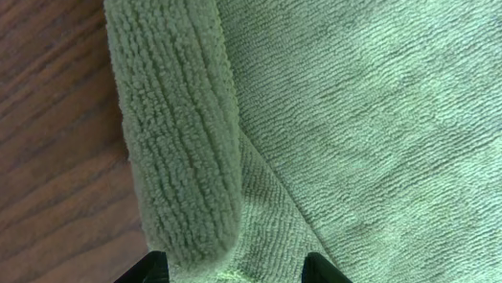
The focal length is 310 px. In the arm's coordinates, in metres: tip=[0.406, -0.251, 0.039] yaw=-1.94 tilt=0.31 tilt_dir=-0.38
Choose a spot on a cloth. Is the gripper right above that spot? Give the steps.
Cloth: at (329, 102)
Where the gripper would land: (230, 223)
Error right in the picture ≈ 0.040 m
Error up in the picture ≈ 0.052 m
Picture right, in the arm's axes = (cos(yaw), sin(yaw)) = (cos(-1.94), sin(-1.94)) = (-0.361, -0.933)
Picture up, in the arm's axes = (-sin(yaw), cos(yaw)) = (0.933, -0.361)
Move = error right * picture right + error up * picture up = 0.040 * (-0.361, -0.933) + 0.052 * (0.933, -0.361) = (0.034, -0.056) m
Target = tip + move = (0.406, -0.251) + (0.034, -0.056) = (0.440, -0.307) m
Length of the move = sqrt(0.034^2 + (-0.056)^2) = 0.066 m
Lined up (within 0.02 m)? 0.066 >= 0.02, so no
